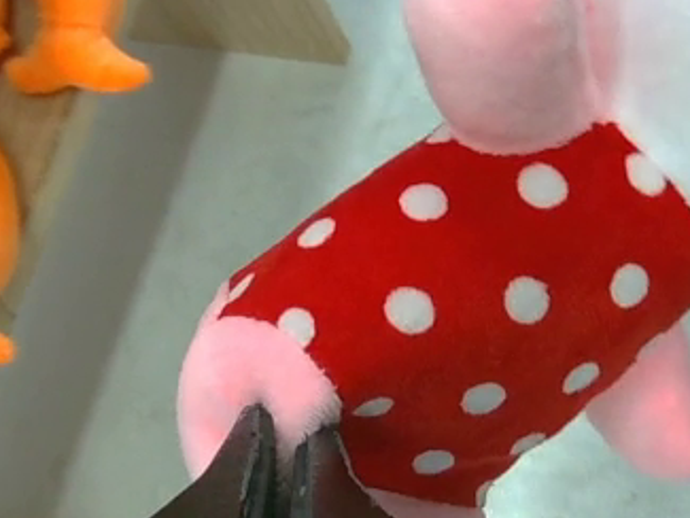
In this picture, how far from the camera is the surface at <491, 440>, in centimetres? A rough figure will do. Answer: Approximately 15 centimetres.
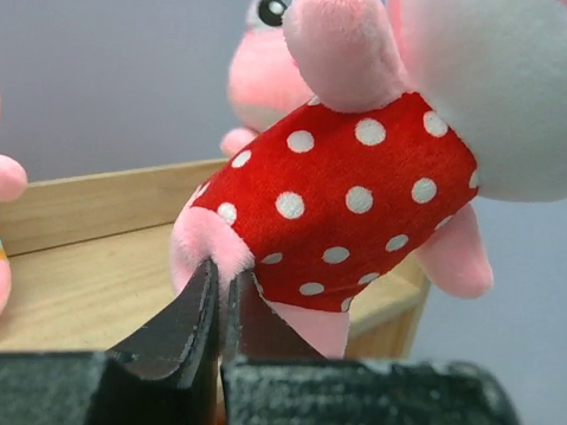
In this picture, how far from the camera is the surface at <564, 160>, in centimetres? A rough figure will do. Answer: Approximately 15 centimetres.
